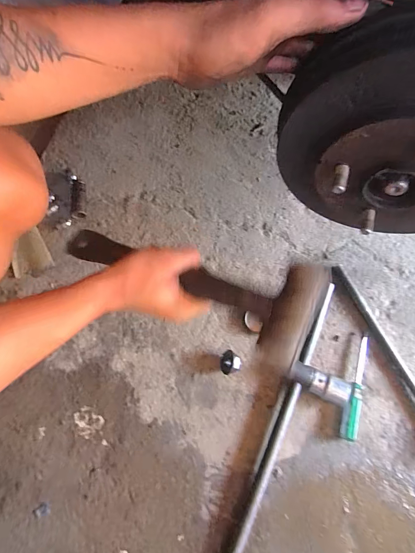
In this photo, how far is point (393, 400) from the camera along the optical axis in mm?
563

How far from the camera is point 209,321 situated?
60.5 cm

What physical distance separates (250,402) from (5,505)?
391 mm

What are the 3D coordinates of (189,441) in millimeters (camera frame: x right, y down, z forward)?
(-28, 260, 543)

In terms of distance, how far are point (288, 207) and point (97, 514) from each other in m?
0.620

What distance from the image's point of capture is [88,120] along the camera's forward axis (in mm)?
748

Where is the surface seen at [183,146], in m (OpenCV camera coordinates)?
(-0.053, -0.296, 0.731)

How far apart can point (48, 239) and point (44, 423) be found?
1.055 ft

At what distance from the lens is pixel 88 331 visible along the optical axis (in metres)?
0.597

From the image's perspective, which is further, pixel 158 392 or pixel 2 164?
pixel 158 392

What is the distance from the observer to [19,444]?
53.7cm

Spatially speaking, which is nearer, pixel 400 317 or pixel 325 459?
pixel 325 459

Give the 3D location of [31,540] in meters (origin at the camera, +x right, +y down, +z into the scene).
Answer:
(-0.250, 0.372, 0.498)

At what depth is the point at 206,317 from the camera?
609 mm

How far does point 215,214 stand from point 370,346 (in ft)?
1.253

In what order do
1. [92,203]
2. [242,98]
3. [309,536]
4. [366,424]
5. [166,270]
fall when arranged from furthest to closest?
1. [242,98]
2. [92,203]
3. [366,424]
4. [309,536]
5. [166,270]

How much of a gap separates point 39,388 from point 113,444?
6.01 inches

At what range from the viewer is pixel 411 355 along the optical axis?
0.586m

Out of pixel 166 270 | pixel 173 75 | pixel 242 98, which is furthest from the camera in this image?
pixel 242 98

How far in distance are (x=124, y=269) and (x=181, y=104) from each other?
597 mm

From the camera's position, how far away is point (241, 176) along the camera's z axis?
2.327ft

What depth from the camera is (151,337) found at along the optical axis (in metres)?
0.597

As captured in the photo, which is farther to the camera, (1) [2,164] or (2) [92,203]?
(2) [92,203]
